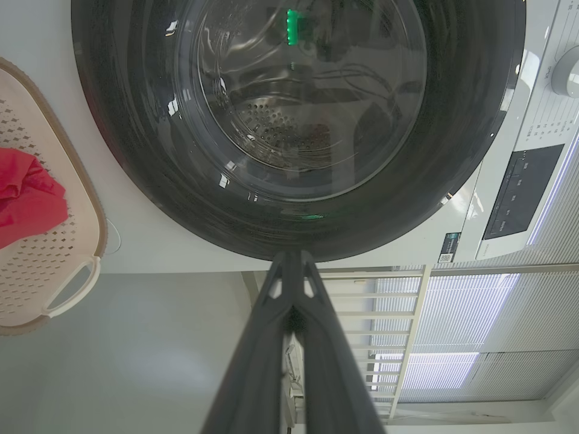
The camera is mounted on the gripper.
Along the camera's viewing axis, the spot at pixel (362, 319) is 192.1 centimetres out.
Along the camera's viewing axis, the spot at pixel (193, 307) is 106.5 centimetres out.
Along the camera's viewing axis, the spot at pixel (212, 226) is 42.8 centimetres out.
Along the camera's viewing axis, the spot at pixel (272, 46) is 37.1 centimetres out.
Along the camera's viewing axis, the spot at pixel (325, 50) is 36.6 centimetres out.
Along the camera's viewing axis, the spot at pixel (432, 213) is 39.3 centimetres out.
